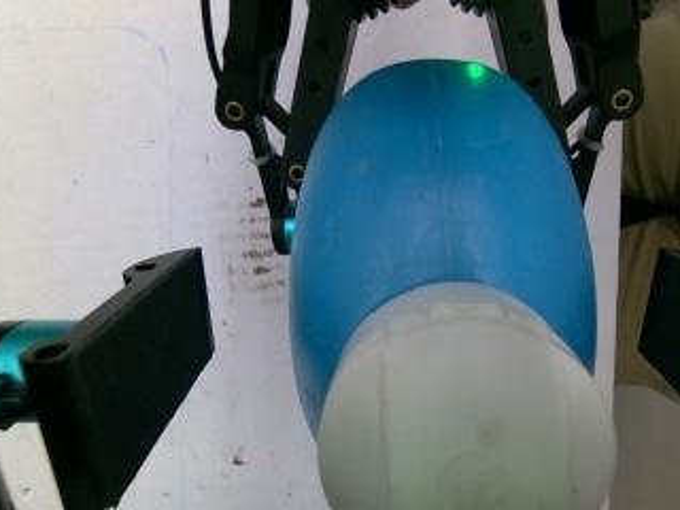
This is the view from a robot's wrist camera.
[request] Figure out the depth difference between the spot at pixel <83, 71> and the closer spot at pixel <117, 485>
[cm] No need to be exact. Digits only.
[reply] 24
